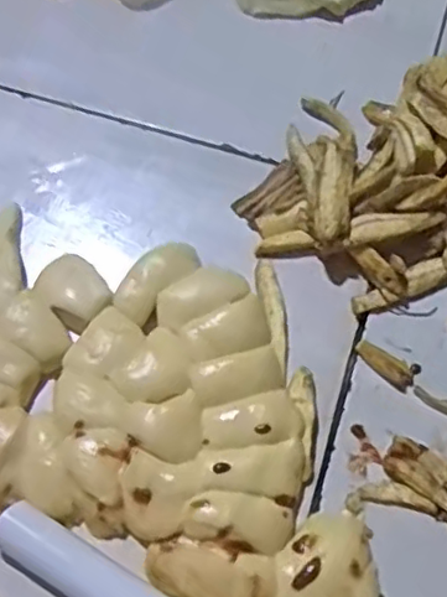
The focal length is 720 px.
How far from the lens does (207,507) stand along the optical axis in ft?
1.289

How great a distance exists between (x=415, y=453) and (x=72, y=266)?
9.10 inches

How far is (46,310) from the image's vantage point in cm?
43.7

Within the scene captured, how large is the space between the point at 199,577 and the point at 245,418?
0.084 meters

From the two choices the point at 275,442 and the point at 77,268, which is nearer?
the point at 275,442

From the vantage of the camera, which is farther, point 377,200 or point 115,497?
point 377,200

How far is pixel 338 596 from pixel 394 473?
0.233ft

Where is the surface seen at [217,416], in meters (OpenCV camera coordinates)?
(-0.004, 0.065, 0.409)

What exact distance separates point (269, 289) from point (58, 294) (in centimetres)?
13.0

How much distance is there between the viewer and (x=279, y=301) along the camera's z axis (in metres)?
0.445

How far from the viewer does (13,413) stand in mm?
412

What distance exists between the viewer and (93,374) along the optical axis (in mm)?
417

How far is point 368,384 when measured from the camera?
1.421 feet

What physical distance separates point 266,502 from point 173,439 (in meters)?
0.060

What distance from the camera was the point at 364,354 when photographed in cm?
43.8

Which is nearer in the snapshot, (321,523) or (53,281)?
(321,523)

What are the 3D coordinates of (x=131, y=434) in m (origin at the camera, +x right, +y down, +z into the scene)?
(-0.051, 0.074, 0.403)

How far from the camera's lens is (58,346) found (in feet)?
1.415

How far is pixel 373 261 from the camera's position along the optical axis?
0.444 m

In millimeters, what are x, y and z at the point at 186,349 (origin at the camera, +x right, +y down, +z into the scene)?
(-22, 29, 425)

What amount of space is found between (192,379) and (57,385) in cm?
7.8
